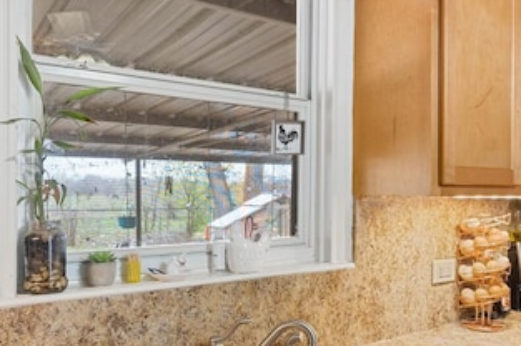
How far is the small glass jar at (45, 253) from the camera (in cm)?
112.7
